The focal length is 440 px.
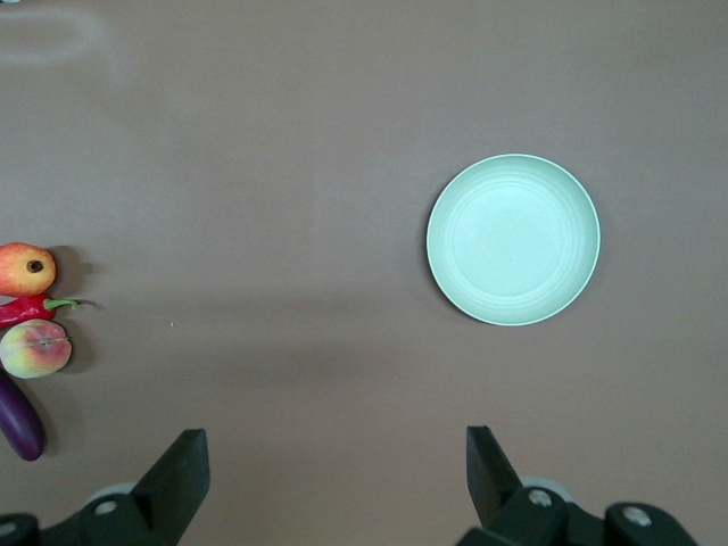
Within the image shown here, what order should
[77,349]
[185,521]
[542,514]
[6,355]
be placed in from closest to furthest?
[542,514] → [185,521] → [6,355] → [77,349]

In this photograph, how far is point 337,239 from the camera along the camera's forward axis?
0.611 metres

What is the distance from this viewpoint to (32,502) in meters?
0.664

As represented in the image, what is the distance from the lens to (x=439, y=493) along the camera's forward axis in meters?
0.630

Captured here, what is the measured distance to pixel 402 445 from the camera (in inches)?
24.72

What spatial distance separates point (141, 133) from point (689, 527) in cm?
94.9

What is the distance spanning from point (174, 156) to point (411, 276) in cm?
37.2

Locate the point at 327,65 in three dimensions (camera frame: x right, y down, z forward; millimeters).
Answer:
(-54, -284, 594)

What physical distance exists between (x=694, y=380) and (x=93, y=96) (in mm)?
925

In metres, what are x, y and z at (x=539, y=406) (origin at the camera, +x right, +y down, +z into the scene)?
(0.242, 0.185, 0.613)

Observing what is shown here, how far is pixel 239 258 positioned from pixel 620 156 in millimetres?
537

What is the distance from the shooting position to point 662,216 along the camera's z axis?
58.6 cm

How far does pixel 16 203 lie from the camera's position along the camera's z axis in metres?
0.631

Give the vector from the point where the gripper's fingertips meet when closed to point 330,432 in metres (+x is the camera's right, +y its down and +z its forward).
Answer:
(-0.041, 0.167, 0.468)

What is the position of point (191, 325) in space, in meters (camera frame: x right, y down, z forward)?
(-0.252, 0.073, 0.631)

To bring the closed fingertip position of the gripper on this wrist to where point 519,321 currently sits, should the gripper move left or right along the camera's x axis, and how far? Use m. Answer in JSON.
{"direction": "right", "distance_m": 0.215}

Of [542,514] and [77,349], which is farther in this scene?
[77,349]

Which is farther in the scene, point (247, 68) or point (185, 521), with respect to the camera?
point (247, 68)

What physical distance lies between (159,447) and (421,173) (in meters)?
0.550

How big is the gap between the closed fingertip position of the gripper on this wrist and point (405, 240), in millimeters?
460

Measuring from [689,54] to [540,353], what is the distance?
0.437 metres

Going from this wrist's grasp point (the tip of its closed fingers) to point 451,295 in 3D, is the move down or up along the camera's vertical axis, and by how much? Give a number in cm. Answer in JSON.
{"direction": "up", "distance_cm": 3.2}

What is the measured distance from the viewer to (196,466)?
0.140m

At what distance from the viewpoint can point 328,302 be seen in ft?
2.028

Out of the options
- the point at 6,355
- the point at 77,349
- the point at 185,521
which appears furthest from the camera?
the point at 77,349

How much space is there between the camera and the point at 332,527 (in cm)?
64.3

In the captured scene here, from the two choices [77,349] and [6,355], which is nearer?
[6,355]
